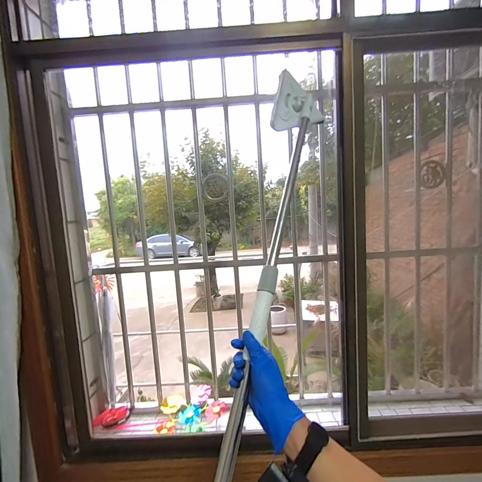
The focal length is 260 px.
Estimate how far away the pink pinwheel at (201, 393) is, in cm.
116.4
